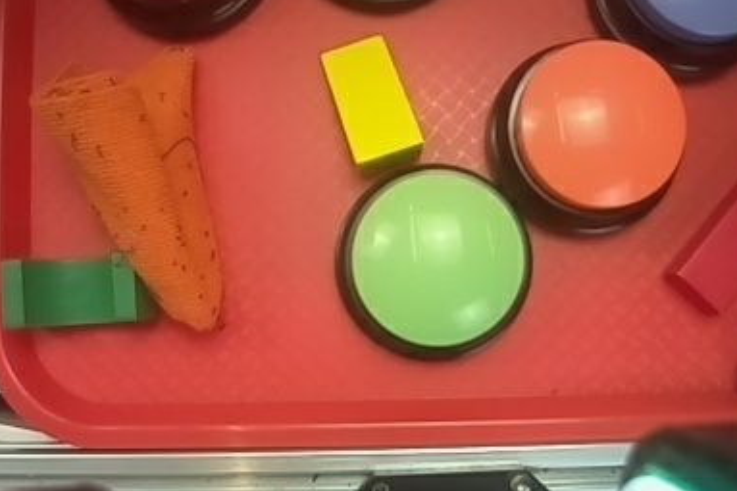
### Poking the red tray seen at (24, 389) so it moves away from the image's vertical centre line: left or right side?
Right.

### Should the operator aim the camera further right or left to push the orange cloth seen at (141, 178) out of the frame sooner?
Right.

